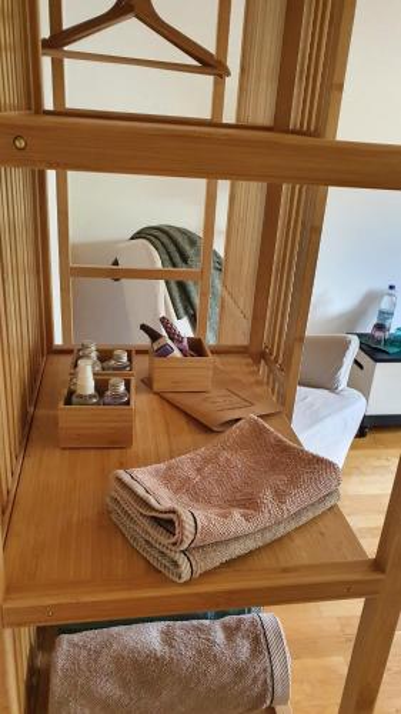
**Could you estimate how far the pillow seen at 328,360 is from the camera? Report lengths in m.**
The pillow seen at 328,360 sits about 4.20 m away.

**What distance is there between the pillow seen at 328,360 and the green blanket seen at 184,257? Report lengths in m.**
That's roughly 0.85 m.

